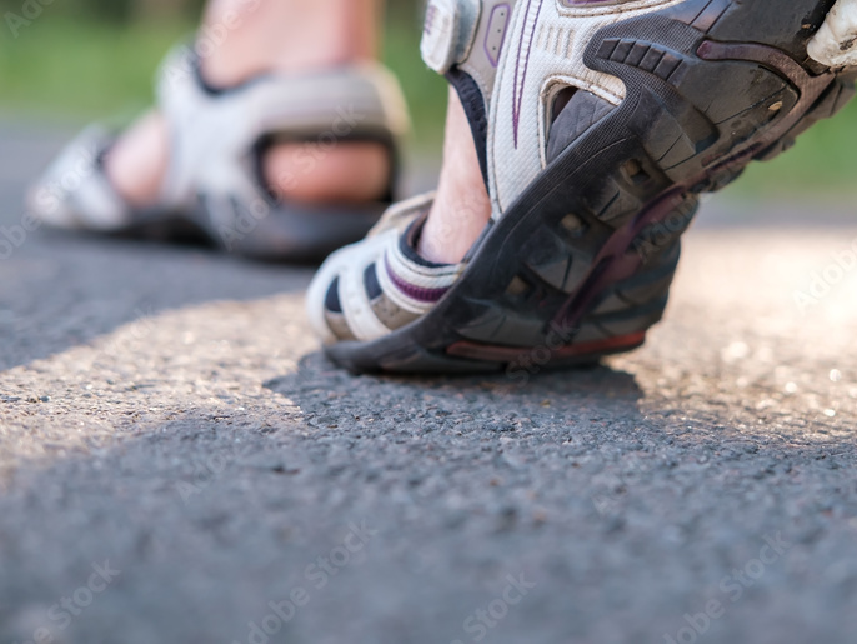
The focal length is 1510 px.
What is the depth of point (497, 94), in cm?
58.3
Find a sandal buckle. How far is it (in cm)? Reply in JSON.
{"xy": [449, 23], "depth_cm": 59.2}
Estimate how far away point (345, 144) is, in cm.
83.7
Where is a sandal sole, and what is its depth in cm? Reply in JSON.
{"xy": [661, 143], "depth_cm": 54.2}
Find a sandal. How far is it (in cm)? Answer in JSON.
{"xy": [232, 161], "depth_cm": 84.9}
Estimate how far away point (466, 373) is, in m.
0.609
